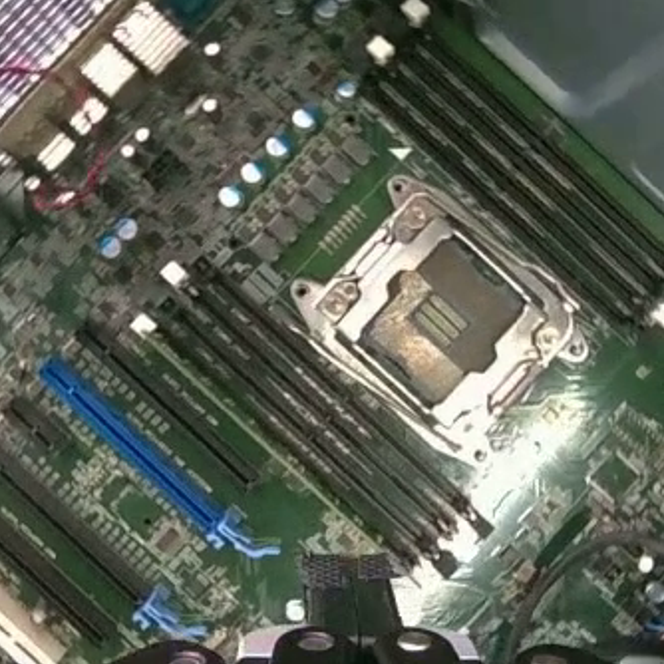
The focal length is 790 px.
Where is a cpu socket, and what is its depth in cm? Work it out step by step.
Location: (436, 317)
Edges: (364, 243), (522, 394)
Size in pixels = √((522 - 364)² + (394 - 243)²) = 219 px
Real size ≈ 8.6 cm
Depth = focal length · real size / size in pixels = 790 · 8.6 / 219 = 31.0 cm
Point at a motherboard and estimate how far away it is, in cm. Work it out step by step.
Location: (338, 303)
Edges: (6, 163), (500, 633)
Size in pixels = √((500 - 6)² + (633 - 163)²) = 682 px
Real size ≈ 26.5 cm
Depth = focal length · real size / size in pixels = 790 · 26.5 / 682 = 30.7 cm
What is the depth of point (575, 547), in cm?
30.7
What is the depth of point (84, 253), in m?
0.312
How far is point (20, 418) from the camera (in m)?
0.301
